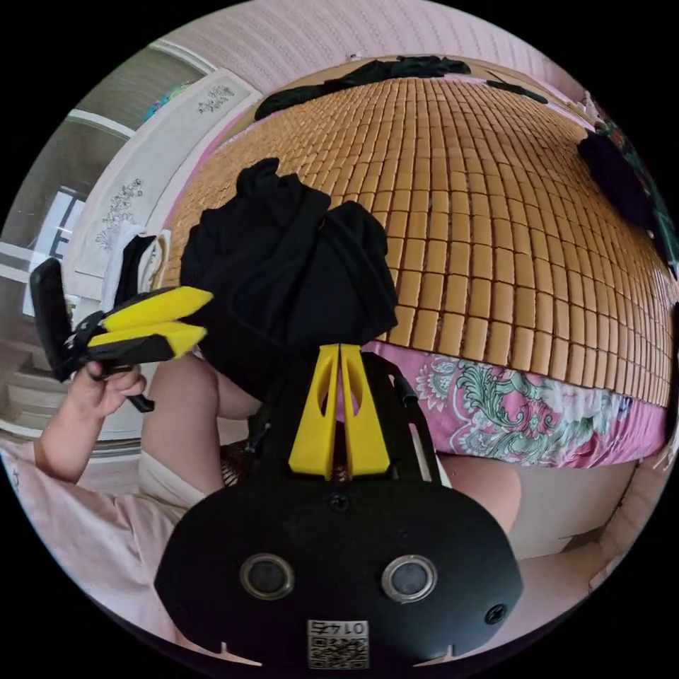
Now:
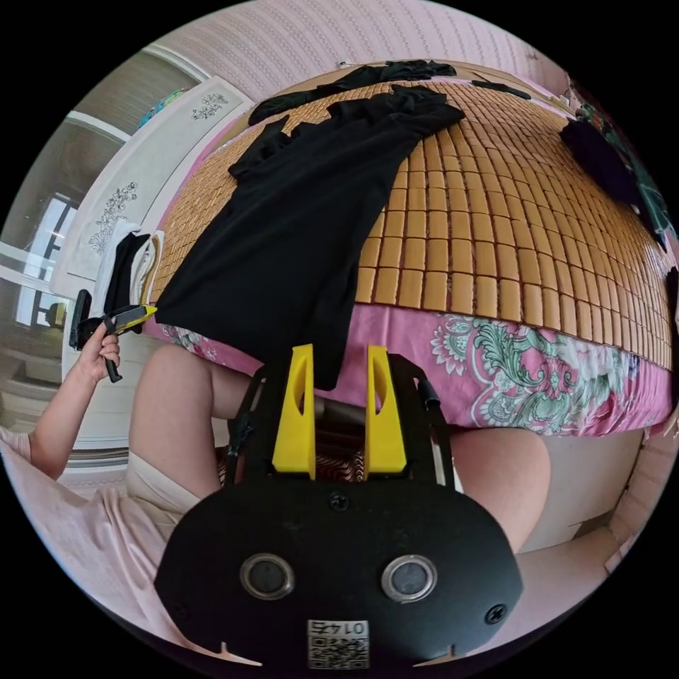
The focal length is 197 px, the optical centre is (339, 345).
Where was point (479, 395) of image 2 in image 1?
[458, 429]
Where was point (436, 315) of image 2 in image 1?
[424, 354]
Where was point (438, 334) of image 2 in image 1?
[423, 373]
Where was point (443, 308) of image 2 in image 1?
[431, 347]
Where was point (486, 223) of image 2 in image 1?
[487, 257]
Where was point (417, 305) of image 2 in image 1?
[406, 343]
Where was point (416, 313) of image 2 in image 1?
[404, 351]
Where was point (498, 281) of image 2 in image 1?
[490, 323]
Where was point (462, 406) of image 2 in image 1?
[441, 436]
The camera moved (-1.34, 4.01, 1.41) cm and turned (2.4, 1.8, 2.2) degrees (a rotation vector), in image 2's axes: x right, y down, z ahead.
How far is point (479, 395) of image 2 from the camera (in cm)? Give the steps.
Same point in image 1: (458, 429)
Lens distortion: too large to triangulate
Estimated depth ≈ 15.0 cm
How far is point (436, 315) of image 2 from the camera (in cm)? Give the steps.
Same point in image 1: (424, 354)
Lens distortion: too large to triangulate
Estimated depth ≈ 16.6 cm
